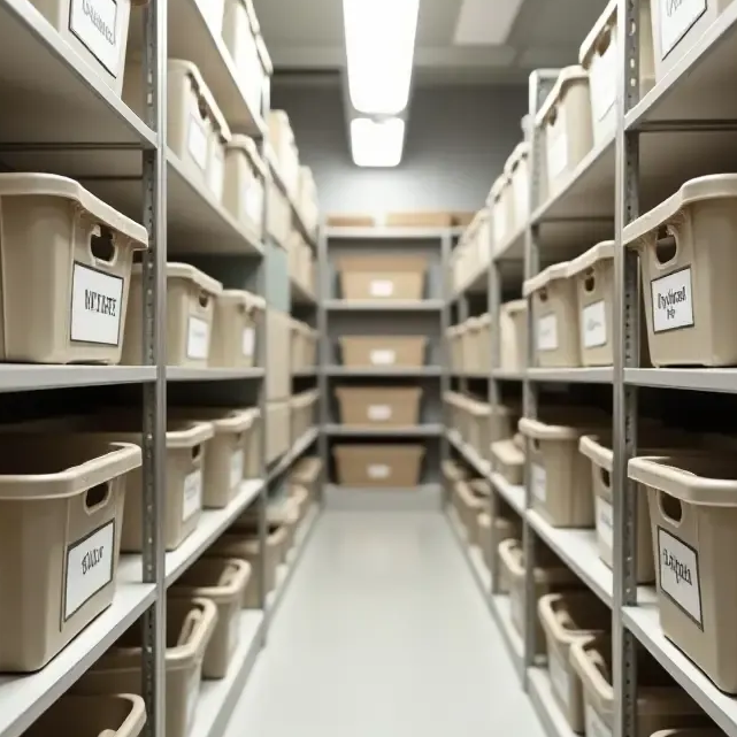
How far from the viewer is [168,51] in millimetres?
2033

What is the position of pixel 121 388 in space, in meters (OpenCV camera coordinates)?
(-0.75, 0.06, 2.40)

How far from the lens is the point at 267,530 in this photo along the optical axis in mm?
2880

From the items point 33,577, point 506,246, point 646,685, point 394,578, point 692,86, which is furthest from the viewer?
point 394,578

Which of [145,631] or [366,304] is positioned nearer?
[145,631]

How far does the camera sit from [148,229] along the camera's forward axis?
1.45 m

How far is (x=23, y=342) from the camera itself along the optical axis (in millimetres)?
1014

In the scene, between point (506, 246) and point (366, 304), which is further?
point (366, 304)

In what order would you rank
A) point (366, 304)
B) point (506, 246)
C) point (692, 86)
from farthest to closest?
point (366, 304)
point (506, 246)
point (692, 86)

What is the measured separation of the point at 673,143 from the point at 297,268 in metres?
2.70

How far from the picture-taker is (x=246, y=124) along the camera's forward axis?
2626mm

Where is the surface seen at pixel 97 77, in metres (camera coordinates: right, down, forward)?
(-0.39, -0.42, 1.14)

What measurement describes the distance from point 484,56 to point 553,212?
10.2 feet

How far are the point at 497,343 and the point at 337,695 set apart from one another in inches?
59.9

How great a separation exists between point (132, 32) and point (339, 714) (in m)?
1.72

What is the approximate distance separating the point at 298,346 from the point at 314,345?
3.04 ft

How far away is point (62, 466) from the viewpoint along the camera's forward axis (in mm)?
1485

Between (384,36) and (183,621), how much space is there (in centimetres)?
241

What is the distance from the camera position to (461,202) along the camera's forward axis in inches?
220

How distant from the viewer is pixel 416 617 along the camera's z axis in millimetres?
2884

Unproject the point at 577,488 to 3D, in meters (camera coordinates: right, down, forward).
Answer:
(0.55, 0.31, 2.04)

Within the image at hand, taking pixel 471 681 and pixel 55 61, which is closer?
pixel 55 61

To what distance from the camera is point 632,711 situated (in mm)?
1388
